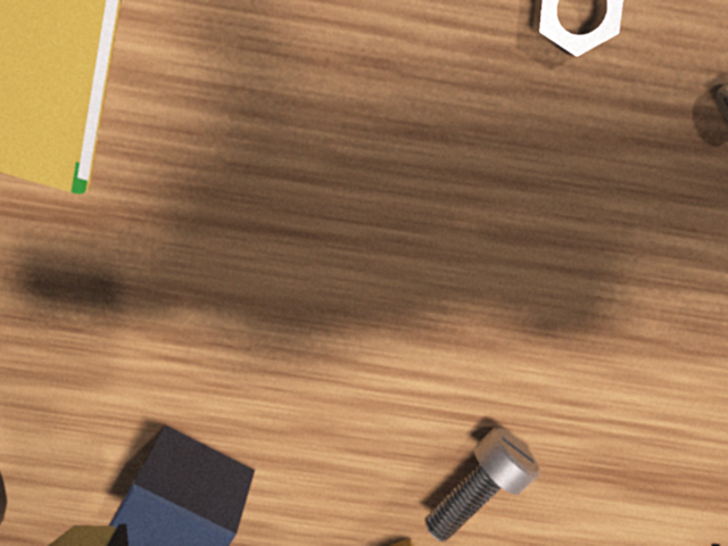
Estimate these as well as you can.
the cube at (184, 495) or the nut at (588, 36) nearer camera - the nut
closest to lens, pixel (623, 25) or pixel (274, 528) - pixel (623, 25)
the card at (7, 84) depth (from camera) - 189 mm
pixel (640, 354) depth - 211 mm
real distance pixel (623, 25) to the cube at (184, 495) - 175 mm
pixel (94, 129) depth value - 192 mm
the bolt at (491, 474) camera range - 206 mm
